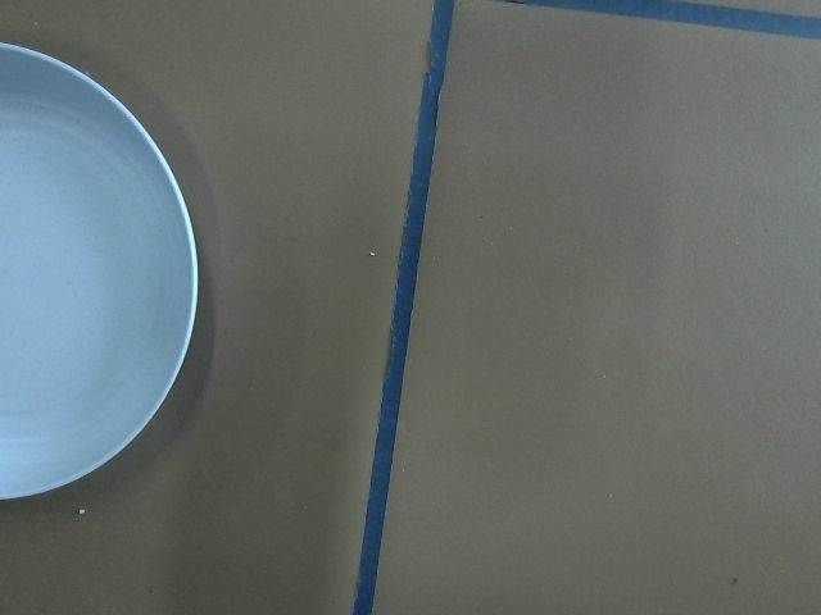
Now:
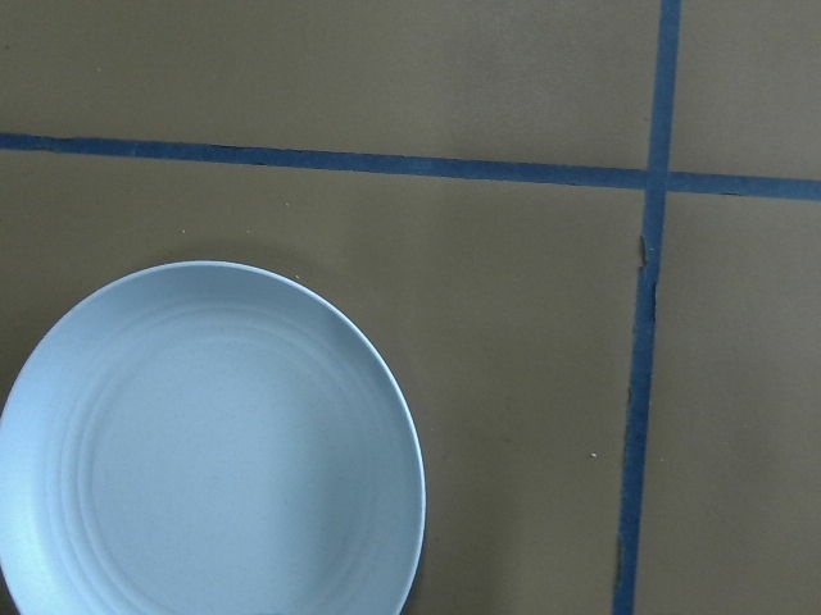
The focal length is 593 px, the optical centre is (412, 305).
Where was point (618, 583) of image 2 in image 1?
[390, 371]
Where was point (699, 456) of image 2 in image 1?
[468, 256]
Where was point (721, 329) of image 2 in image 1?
[496, 136]
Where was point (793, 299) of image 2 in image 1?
[564, 108]
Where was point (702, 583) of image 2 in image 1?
[464, 371]
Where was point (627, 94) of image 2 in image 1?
out of view
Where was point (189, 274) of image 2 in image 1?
out of view
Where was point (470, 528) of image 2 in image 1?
[256, 322]
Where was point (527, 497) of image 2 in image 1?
[310, 294]
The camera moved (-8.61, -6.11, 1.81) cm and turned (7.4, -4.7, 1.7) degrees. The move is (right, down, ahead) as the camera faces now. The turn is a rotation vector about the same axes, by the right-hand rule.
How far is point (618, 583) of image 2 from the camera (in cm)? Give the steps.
In image 1: (390, 371)
Lens distortion: small
Corrected for the turn = (390, 371) rotated by (-7.4, 4.7, -1.7) degrees = (442, 450)
Shift in x = 442 − 618 = -176 px
Pixels from centre = 442 − 412 = 30 px
Depth = (focal length × move right − pixels from centre × move ahead) ÷ shift = (593 × (-8.61) − 30 × 1.81) ÷ (-176) = (-5105.73 − 54.3) ÷ (-176) = -5160.03 ÷ (-176) = 29.3 cm
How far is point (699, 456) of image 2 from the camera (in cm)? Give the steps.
In image 1: (468, 256)
Lens distortion: small
Corrected for the turn = (468, 256) rotated by (-7.4, 4.7, -1.7) degrees = (517, 330)
Shift in x = 517 − 699 = -182 px
Pixels from centre = 517 − 412 = 105 px
Depth = (focal length × move right − pixels from centre × move ahead) ÷ shift = (593 × (-8.61) − 105 × 1.81) ÷ (-182) = (-5105.73 − 190.05) ÷ (-182) = -5295.78 ÷ (-182) = 29.1 cm
